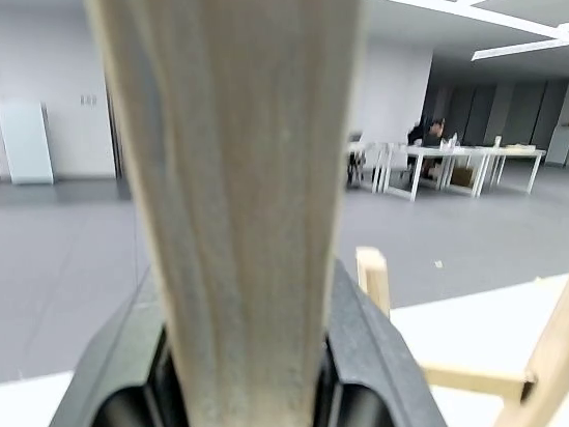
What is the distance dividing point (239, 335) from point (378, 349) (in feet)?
0.09

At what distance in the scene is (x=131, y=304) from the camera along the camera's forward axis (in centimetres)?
6.4

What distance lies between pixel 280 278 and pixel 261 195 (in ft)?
0.05

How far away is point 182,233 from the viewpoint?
49 mm

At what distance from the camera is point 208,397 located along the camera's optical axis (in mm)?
58

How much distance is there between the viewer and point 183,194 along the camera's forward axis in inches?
1.85

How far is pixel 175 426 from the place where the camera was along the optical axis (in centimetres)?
5.8

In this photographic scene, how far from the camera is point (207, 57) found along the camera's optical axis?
0.137 feet

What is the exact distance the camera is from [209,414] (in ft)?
0.20

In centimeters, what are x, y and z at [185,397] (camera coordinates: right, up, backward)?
(-2.0, -3.6, -5.9)

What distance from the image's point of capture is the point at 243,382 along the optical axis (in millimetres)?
57

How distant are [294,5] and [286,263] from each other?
0.117 ft

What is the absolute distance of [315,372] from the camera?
5.7 cm

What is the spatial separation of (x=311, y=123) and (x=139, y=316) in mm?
51

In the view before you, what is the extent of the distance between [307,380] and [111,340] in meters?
0.04

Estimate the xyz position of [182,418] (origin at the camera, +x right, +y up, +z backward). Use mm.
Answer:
(-21, -42, -60)

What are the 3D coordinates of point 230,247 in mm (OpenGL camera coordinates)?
(-9, -5, -50)
